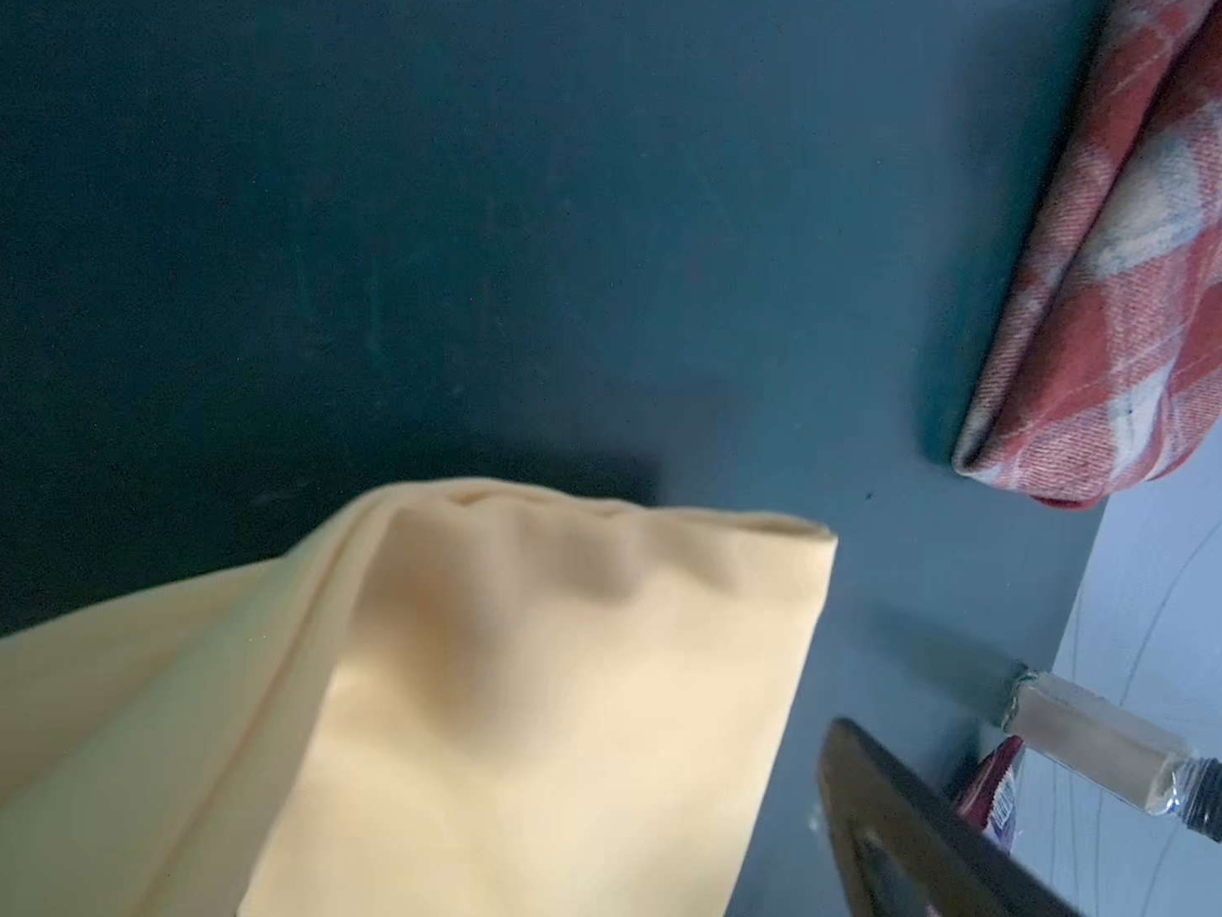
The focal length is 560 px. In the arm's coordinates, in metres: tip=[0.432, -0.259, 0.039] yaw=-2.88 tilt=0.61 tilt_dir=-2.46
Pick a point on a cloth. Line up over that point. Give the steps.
Cloth: at (1198, 176)
Going straight down, the gripper lands at: (454, 661)
Error right in the image ≈ 0.284 m
Error up in the image ≈ 0.112 m
Image right, in the arm's axes = (cos(yaw), sin(yaw)) = (cos(-2.88), sin(-2.88)) = (-0.966, -0.259)
Image up, in the arm's axes = (-sin(yaw), cos(yaw)) = (0.259, -0.966)
Move = error right * image right + error up * image up = 0.284 * (-0.966, -0.259) + 0.112 * (0.259, -0.966) = (-0.245, -0.182) m
Goal = tip + move = (0.432, -0.259) + (-0.245, -0.182) = (0.187, -0.441) m
Length of the move = sqrt((-0.245)^2 + (-0.182)^2) = 0.305 m
Already lined up (within 0.02 m)? 0.305 >= 0.02, so no
